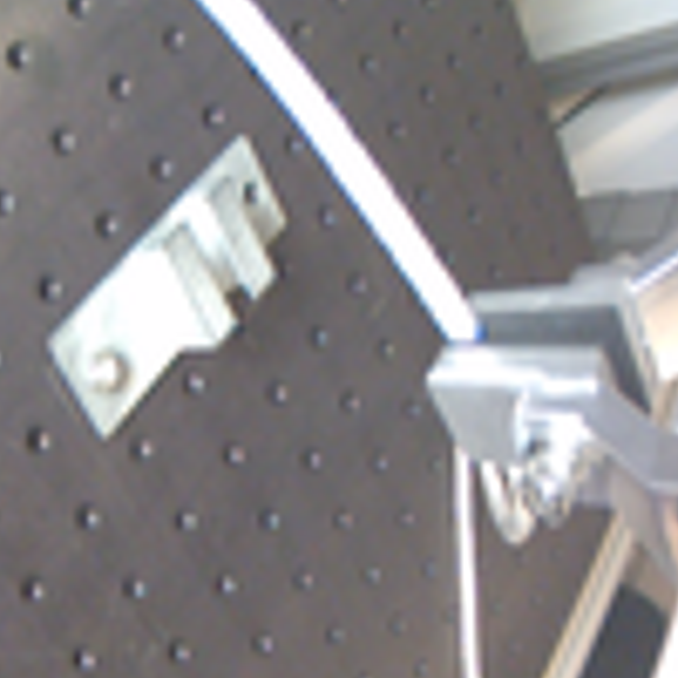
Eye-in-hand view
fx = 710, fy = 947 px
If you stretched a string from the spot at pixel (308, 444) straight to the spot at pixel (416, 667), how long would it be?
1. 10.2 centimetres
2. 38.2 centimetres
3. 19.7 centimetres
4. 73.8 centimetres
1
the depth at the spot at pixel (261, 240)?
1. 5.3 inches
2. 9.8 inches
2
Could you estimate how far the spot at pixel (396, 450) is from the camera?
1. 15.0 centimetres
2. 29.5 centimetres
2
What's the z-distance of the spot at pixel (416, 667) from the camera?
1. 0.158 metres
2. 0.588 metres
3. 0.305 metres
3
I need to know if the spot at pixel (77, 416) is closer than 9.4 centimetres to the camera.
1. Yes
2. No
2
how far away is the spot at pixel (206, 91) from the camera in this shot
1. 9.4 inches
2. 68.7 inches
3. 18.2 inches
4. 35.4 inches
1
